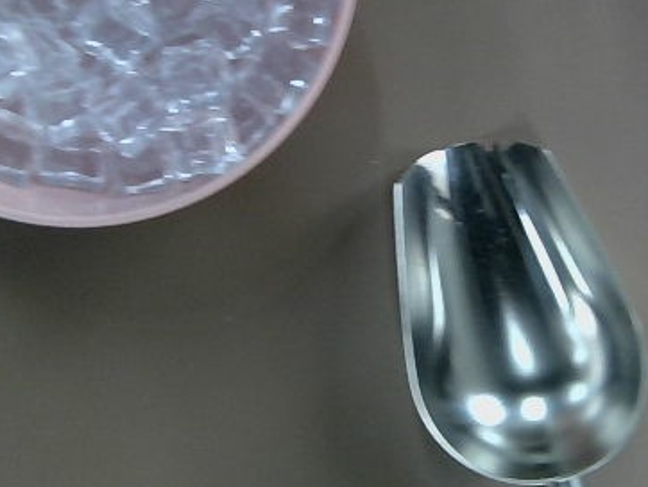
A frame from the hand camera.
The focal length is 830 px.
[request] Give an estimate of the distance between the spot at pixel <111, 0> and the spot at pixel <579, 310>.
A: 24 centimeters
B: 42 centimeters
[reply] A
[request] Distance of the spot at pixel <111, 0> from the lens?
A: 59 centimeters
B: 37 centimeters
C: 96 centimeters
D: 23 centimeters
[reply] B
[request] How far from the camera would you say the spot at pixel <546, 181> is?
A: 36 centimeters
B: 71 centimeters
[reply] A
